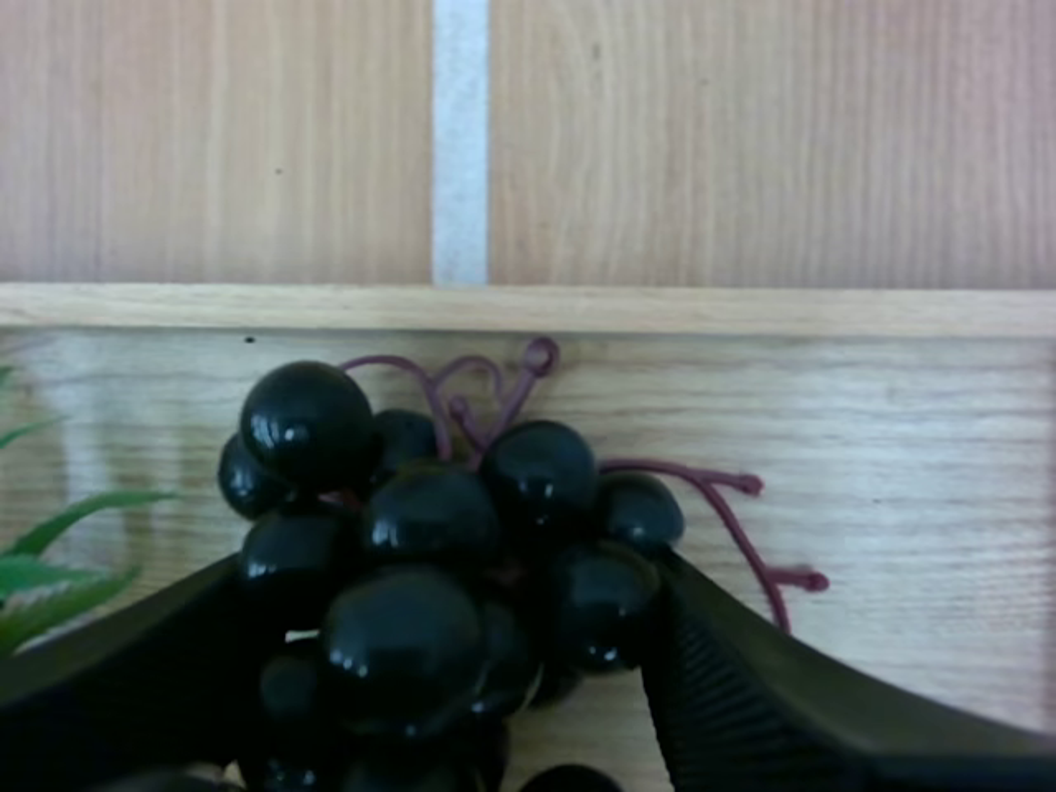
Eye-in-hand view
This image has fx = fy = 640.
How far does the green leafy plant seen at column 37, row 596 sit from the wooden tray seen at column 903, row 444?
They're about 16.6 centimeters apart.

